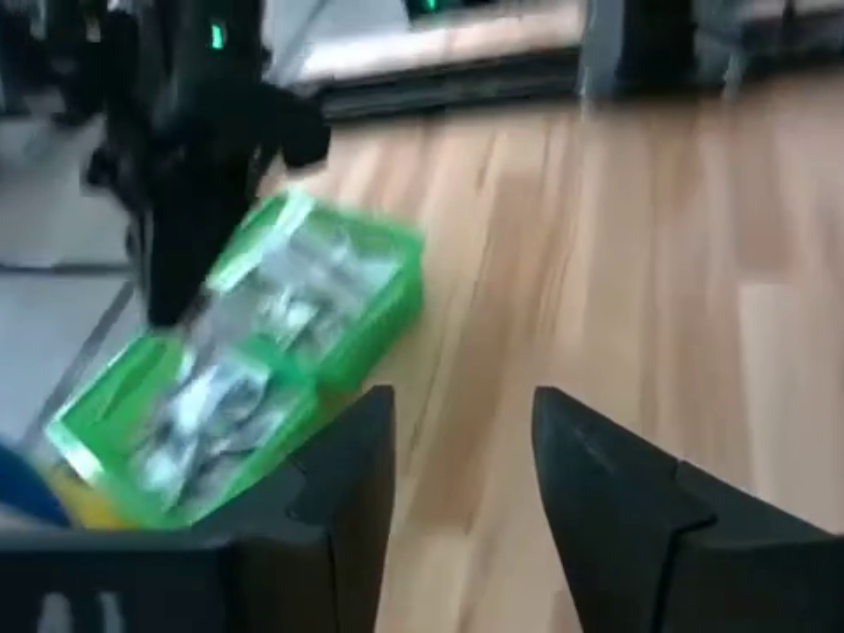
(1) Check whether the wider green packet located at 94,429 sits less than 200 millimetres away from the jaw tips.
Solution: no
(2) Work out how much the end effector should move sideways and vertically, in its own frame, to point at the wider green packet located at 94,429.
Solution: 224 millimetres to the left, 137 millimetres down
